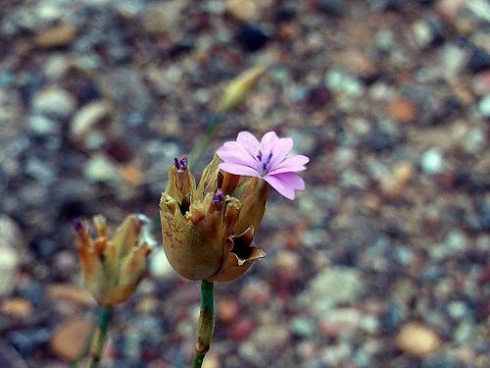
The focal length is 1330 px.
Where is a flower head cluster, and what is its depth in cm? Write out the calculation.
Location: (211, 222)
Opposite edges: (215, 156), (218, 281)
Size in pixels = √((218 - 215)² + (281 - 156)²) = 125 px
Real size ≈ 1.3 cm
Depth = focal length × real size / size in pixels = 1330 × 1.3 / 125 = 13.8 cm
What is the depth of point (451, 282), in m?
0.265
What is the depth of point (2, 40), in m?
0.306
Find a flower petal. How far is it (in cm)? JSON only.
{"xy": [236, 155], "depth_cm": 14.2}
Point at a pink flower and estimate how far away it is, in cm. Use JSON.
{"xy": [265, 161], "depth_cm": 14.5}
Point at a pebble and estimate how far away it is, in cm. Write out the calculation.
Location: (333, 289)
Opposite edges: (306, 301), (362, 276)
Size in pixels = √((362 - 306)² + (301 - 276)²) = 61 px
Real size ≈ 1.2 cm
Depth = focal length × real size / size in pixels = 1330 × 1.2 / 61 = 26.2 cm
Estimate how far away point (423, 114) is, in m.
0.302
